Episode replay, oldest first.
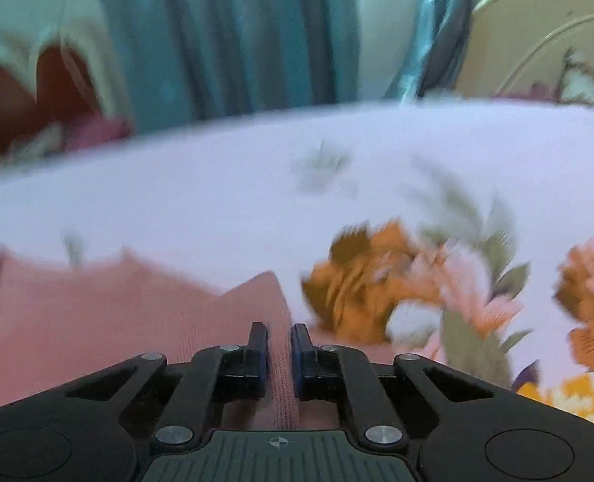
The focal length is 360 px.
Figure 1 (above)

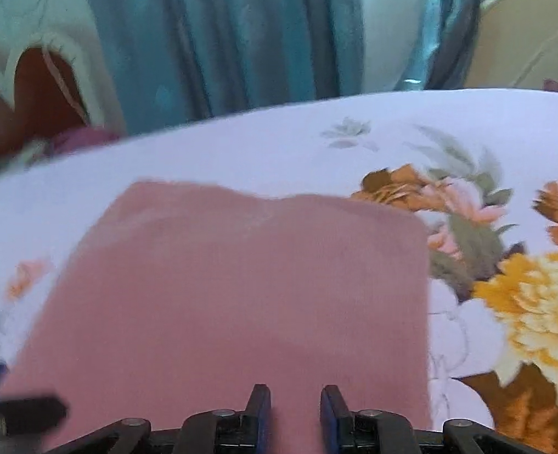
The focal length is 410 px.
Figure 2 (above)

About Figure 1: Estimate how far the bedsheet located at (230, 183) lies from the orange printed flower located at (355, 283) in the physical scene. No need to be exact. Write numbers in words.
Five inches
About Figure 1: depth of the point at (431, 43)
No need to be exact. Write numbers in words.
Thirty-four inches
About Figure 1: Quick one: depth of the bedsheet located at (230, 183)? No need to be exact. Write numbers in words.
Eleven inches
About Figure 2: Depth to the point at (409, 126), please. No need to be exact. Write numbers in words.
Sixteen inches
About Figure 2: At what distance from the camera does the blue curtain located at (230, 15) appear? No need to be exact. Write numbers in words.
Forty-five inches
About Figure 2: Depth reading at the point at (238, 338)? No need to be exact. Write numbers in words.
Seven inches
